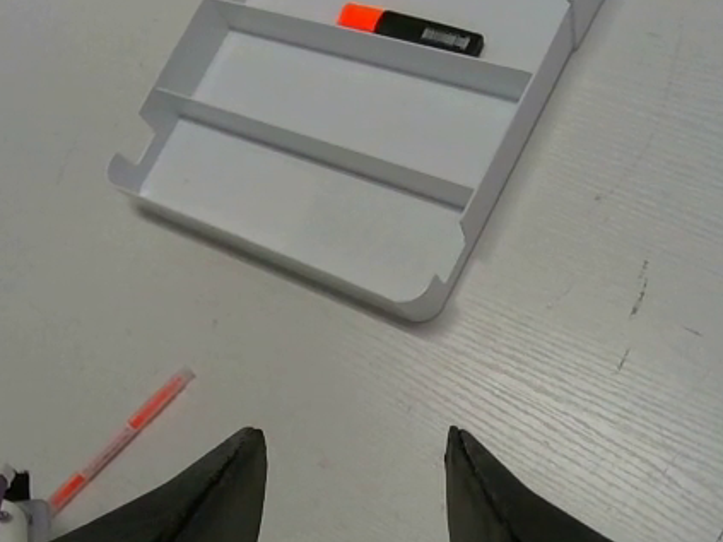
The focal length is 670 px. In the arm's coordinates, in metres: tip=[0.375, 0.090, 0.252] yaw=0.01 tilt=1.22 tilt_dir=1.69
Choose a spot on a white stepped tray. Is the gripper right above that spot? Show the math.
White stepped tray: pixel (332, 151)
Spot straight below the gripper: (499, 532)
Offset right in the image ~ -0.095 m
Offset up in the image ~ 0.244 m
Image right, in the arm's axes = (cos(yaw), sin(yaw)) = (cos(0.01), sin(0.01)) = (1.000, 0.010)
Image up, in the arm's axes = (-sin(yaw), cos(yaw)) = (-0.010, 1.000)
Move = offset right * image right + offset up * image up = -0.095 * (1.000, 0.010) + 0.244 * (-0.010, 1.000) = (-0.097, 0.243) m
New position = tip + move = (0.375, 0.090) + (-0.097, 0.243) = (0.278, 0.333) m
Distance to move = sqrt((-0.097)**2 + 0.243**2) = 0.262 m
Lined up (within 0.02 m)? 0.262 >= 0.02, so no
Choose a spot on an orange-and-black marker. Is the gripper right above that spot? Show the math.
Orange-and-black marker: pixel (358, 17)
Spot straight below the gripper: (499, 532)
Offset right in the image ~ -0.076 m
Offset up in the image ~ 0.345 m
Image right, in the arm's axes = (cos(yaw), sin(yaw)) = (cos(0.01), sin(0.01)) = (1.000, 0.010)
Image up, in the arm's axes = (-sin(yaw), cos(yaw)) = (-0.010, 1.000)
Move = offset right * image right + offset up * image up = -0.076 * (1.000, 0.010) + 0.345 * (-0.010, 1.000) = (-0.079, 0.344) m
New position = tip + move = (0.375, 0.090) + (-0.079, 0.344) = (0.296, 0.434) m
Distance to move = sqrt((-0.079)**2 + 0.344**2) = 0.353 m
Lined up (within 0.02 m)? 0.353 >= 0.02, so no
